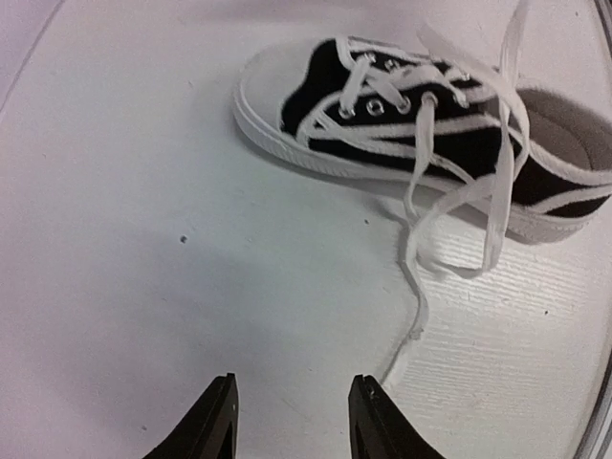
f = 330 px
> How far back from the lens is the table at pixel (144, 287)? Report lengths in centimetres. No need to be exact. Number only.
22
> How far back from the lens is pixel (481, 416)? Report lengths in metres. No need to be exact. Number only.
0.16
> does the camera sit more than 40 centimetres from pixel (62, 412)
No.
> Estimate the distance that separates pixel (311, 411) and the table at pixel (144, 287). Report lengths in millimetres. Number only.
145
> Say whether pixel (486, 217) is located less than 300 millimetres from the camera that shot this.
Yes.
